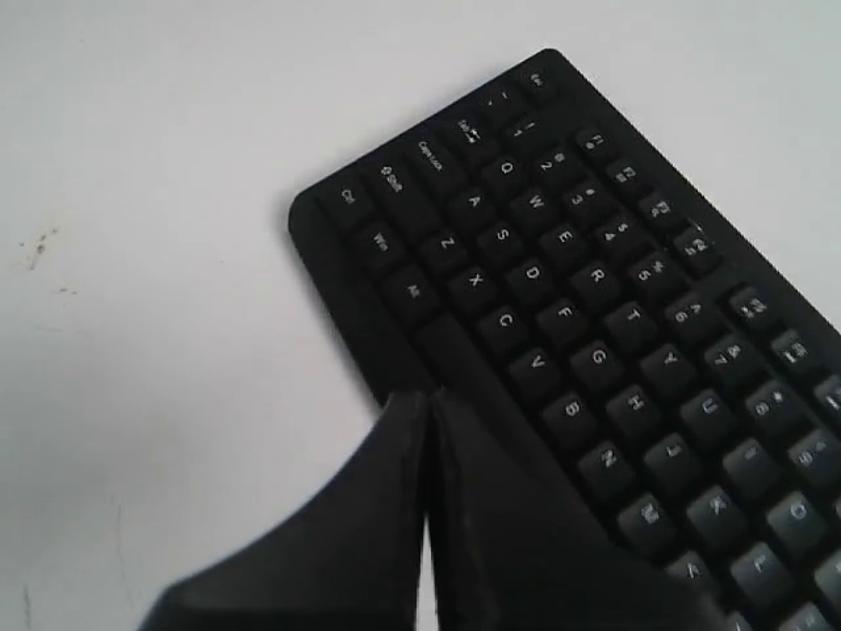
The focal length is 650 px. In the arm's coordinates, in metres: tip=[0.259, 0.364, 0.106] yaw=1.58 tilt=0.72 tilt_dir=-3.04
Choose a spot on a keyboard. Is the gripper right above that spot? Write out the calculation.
Keyboard: pixel (515, 257)
Where the gripper would land: (440, 500)
Offset right in the picture: about 0.029 m
Offset up in the picture: about 0.087 m
Picture right, in the arm's axes = (cos(yaw), sin(yaw)) = (cos(1.58), sin(1.58)) = (-0.009, 1.000)
Picture up, in the arm's axes = (-sin(yaw), cos(yaw)) = (-1.000, -0.009)
Move = offset right * picture right + offset up * picture up = 0.029 * (-0.009, 1.000) + 0.087 * (-1.000, -0.009) = (-0.087, 0.028) m
Goal = tip + move = (0.259, 0.364) + (-0.087, 0.028) = (0.172, 0.392) m
Length of the move = sqrt((-0.087)^2 + 0.028^2) = 0.091 m
Lined up (within 0.02 m)? 0.091 >= 0.02, so no
